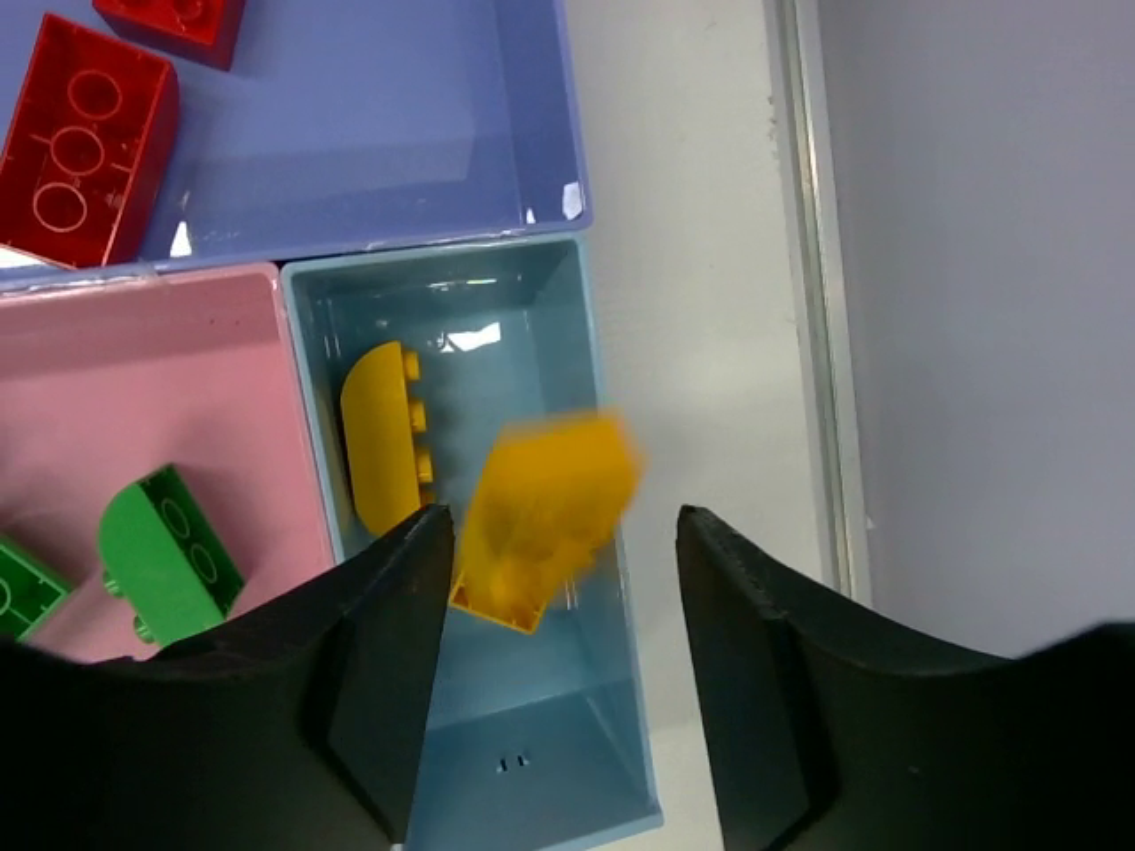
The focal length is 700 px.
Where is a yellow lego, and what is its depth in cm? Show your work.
Pixel: (392, 468)
Endpoints: (347, 443), (421, 434)
Apparent size = sqrt((421 - 347)^2 + (443 - 434)^2) = 75 px
Actual size ≈ 2.2 cm
Depth = focal length * actual size / apparent size = 700 * 2.2 / 75 = 20.5 cm
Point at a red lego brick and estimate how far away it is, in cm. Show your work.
Pixel: (93, 132)
Endpoints: (52, 262), (120, 43)
Apparent size = sqrt((120 - 52)^2 + (262 - 43)^2) = 229 px
Actual size ≈ 6.2 cm
Depth = focal length * actual size / apparent size = 700 * 6.2 / 229 = 19.0 cm
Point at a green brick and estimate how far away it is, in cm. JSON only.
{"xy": [167, 562], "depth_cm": 19.4}
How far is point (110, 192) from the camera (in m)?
0.20
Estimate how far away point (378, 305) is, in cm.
23.0
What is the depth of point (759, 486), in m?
0.28
